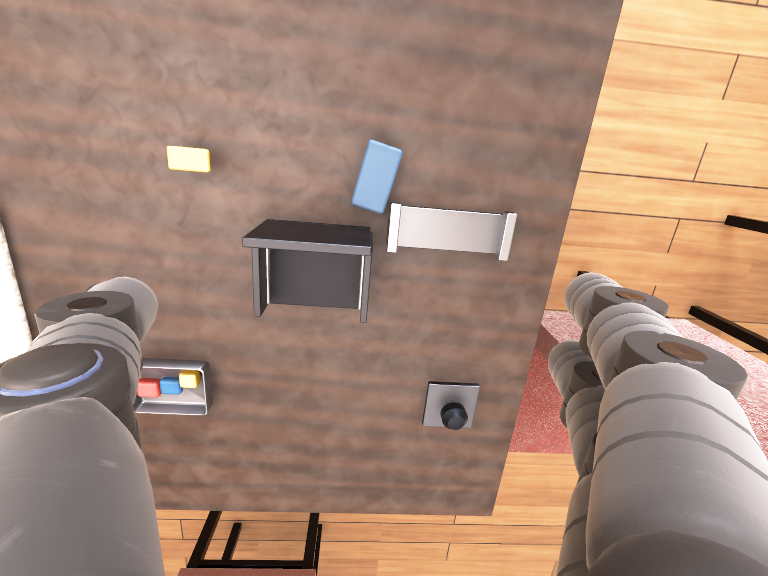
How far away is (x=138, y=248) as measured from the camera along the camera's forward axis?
552 mm

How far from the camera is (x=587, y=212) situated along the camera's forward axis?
1353 millimetres

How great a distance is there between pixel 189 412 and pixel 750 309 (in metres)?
2.01

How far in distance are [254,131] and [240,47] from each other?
0.10 metres

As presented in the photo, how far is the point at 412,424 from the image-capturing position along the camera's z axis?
688 mm

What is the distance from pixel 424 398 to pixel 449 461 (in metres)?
0.16

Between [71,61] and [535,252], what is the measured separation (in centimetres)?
66.9

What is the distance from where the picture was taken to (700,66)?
1.21 metres

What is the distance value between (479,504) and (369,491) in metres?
0.23

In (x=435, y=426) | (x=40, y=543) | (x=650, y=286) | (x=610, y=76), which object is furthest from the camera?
(x=650, y=286)

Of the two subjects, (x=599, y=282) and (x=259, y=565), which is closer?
(x=599, y=282)

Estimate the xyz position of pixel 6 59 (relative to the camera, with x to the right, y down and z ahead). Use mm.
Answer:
(-462, -280, 464)

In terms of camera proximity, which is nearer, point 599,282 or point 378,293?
point 599,282

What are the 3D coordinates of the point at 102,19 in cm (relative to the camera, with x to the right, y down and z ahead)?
(-33.8, -32.2, 45.5)

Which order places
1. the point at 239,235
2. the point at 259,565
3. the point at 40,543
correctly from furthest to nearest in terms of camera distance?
1. the point at 259,565
2. the point at 239,235
3. the point at 40,543

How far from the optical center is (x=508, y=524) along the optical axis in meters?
1.89

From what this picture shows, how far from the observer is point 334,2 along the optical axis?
460mm

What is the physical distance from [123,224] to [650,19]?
1.52 metres

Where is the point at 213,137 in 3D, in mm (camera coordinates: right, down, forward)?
(-227, -201, 506)

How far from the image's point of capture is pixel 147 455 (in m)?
0.68

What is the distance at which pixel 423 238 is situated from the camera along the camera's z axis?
558 millimetres

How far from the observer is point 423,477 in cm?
73.4

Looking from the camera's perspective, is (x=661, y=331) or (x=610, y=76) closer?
(x=661, y=331)
